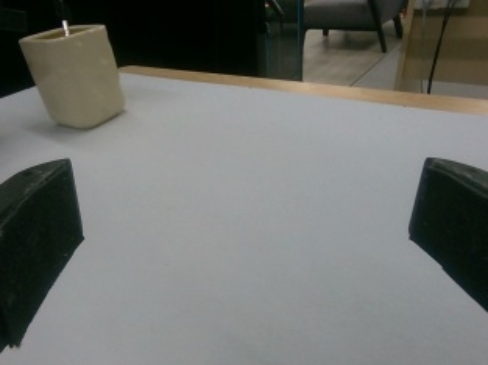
* **the cup grasp width:** 0.097 meters
* **the cup distance from lens:** 0.374 meters
